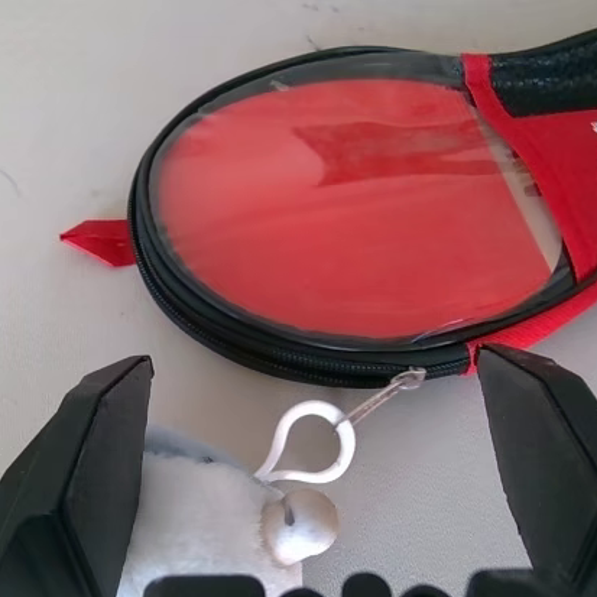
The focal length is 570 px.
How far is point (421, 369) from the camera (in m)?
0.195
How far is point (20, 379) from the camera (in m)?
0.195
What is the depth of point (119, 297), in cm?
21.7
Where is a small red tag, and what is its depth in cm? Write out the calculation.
Pixel: (103, 239)
Edge pixels: (68, 243), (130, 243)
Size in pixels = 130 - 68 = 62 px
Physical size: about 2.4 cm
Distance = focal length * physical size / size in pixels = 570 * 2.4 / 62 = 22.1 cm
